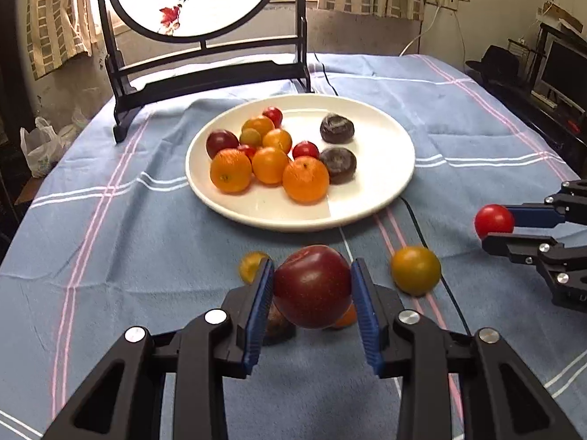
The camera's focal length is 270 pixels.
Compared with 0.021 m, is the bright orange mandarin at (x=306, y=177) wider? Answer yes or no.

Yes

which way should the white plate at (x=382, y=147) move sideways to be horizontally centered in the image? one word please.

Left

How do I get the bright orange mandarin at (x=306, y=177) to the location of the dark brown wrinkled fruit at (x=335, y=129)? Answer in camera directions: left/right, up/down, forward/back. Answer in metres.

Right 0.035 m / up 0.066 m / forward 0.080 m

